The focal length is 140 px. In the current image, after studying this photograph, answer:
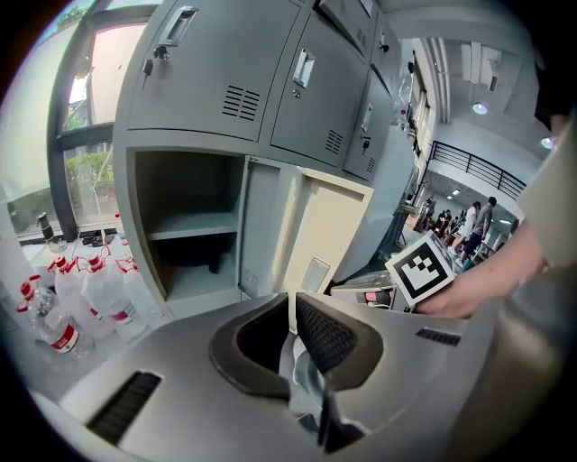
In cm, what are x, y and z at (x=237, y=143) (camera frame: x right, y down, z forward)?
(-10.8, -17.7, 24.5)

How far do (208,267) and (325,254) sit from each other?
43.7 centimetres

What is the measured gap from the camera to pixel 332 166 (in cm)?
42.2

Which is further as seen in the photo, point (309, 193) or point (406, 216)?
point (406, 216)

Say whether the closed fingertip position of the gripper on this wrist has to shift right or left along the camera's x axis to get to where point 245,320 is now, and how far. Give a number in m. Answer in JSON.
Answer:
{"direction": "left", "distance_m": 0.030}

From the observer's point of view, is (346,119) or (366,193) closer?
(366,193)

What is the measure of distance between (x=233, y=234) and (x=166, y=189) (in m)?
0.372

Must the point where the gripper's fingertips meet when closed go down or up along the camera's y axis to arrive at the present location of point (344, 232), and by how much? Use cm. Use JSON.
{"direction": "up", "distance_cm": 4.6}

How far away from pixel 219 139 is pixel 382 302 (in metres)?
0.402

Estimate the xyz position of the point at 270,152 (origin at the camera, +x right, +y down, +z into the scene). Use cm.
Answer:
(-4.4, -17.9, 29.3)

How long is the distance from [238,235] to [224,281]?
0.202m

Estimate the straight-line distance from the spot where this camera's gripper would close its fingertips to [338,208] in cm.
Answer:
16.0

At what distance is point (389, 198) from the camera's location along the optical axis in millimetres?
755

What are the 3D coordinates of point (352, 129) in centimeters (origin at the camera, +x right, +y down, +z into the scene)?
(22.2, -34.6, 38.9)

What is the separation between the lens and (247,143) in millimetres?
255

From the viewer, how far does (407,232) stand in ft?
8.174

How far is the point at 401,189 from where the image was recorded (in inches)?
31.96

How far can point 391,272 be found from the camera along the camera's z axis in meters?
0.142

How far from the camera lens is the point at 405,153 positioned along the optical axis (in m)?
0.625

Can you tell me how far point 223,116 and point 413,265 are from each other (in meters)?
0.385

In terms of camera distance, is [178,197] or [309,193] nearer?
[309,193]

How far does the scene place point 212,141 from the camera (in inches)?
8.52

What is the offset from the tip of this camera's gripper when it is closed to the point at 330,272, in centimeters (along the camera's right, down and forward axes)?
(7.1, 3.3, 13.9)

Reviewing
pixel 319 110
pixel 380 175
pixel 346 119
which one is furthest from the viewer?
pixel 380 175

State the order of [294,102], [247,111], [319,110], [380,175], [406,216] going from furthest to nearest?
[406,216]
[380,175]
[319,110]
[294,102]
[247,111]

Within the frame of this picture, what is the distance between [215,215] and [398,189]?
1085mm

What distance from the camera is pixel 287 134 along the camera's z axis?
0.957ft
